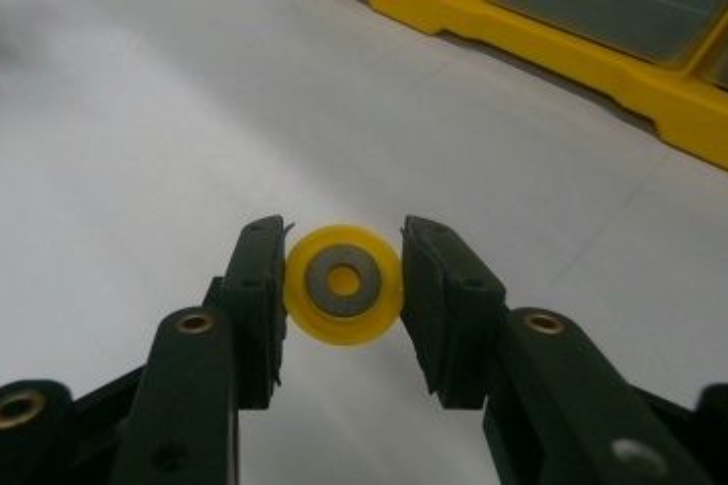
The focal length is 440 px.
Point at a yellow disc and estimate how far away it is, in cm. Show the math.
Pixel: (348, 326)
Endpoints: (343, 225), (343, 344)
Size in the image = 344 - 225 = 119 px
True size ≈ 2.5 cm
Distance from the camera = focal length × true size / size in the image = 440 × 2.5 / 119 = 9.2 cm
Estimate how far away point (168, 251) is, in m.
0.18
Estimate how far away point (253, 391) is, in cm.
7.8
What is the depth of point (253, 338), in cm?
7.6
